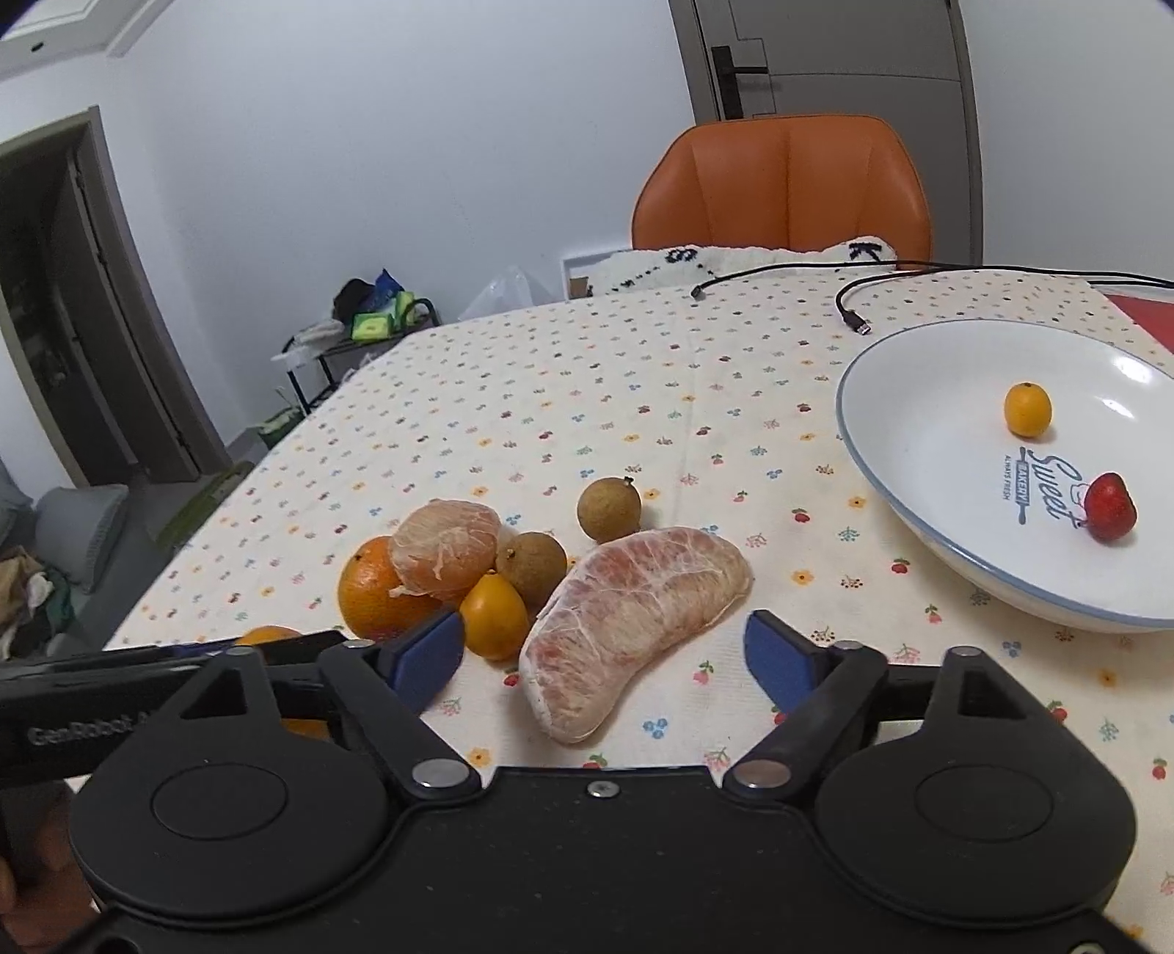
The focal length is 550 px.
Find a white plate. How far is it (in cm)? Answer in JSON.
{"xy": [992, 501], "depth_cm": 17.7}
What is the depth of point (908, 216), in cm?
58.1
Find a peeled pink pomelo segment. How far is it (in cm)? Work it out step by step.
Position in the image: (646, 591)
Edge pixels: (575, 566), (655, 655)
Apparent size = √((655 - 575)² + (655 - 566)²) = 120 px
Actual size ≈ 3.8 cm
Depth = focal length · actual size / apparent size = 550 · 3.8 / 120 = 17.4 cm
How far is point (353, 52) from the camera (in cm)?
126.2
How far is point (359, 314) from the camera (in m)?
1.666
